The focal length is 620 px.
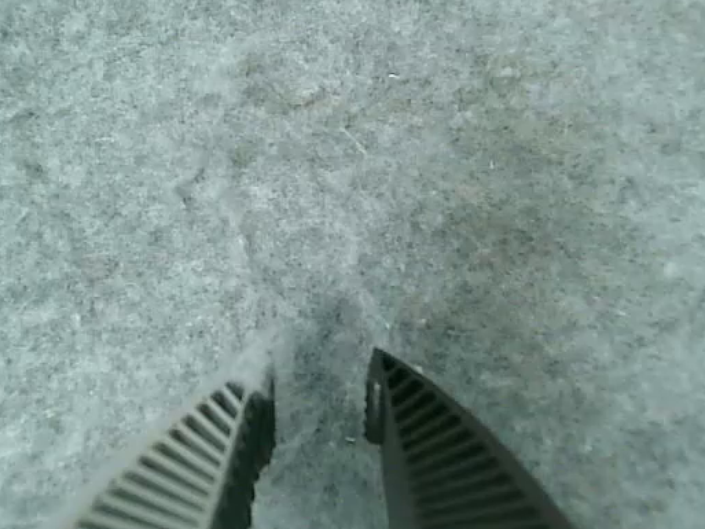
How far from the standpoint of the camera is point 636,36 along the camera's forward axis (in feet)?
0.634

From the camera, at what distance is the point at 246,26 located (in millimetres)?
191

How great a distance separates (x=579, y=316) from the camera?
0.545ft

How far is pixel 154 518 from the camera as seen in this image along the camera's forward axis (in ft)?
0.268

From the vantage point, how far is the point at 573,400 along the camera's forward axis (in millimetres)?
159

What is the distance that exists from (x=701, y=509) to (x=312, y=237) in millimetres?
117

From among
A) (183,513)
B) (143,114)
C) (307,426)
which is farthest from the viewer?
(143,114)

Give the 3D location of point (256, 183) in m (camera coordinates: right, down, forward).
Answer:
(-0.027, -0.023, 0.175)

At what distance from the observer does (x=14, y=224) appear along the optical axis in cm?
16.9

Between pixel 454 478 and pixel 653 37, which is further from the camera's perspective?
pixel 653 37

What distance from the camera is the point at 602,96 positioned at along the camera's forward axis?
0.612 feet

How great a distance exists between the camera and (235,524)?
3.73 inches

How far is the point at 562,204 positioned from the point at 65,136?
143mm

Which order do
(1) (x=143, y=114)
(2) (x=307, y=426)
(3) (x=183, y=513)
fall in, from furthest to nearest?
(1) (x=143, y=114)
(2) (x=307, y=426)
(3) (x=183, y=513)

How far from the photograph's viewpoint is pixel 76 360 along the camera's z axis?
15.8 centimetres

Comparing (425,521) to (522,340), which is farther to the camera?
(522,340)

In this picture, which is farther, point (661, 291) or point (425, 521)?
point (661, 291)

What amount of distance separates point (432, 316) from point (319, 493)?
5.3 cm

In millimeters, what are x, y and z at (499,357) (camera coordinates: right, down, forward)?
(38, 24, 162)

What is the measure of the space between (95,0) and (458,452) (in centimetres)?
17.4

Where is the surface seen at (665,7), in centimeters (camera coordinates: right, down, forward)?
(9.5, -7.8, 19.7)

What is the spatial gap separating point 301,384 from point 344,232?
0.141 ft
